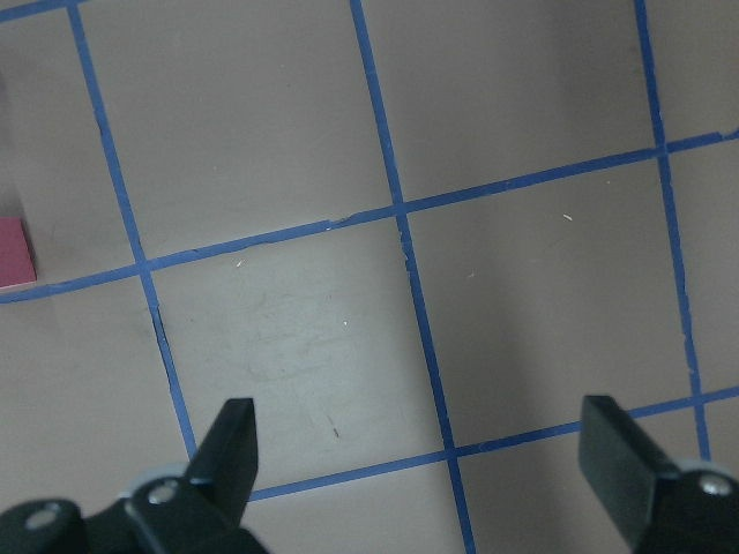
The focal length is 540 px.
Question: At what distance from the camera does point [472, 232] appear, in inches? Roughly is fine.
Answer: 19

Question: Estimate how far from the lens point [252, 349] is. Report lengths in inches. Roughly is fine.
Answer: 20

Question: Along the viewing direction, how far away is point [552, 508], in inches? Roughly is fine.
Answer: 21

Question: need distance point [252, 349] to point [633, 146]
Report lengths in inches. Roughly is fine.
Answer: 15

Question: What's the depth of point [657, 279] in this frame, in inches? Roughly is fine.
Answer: 20

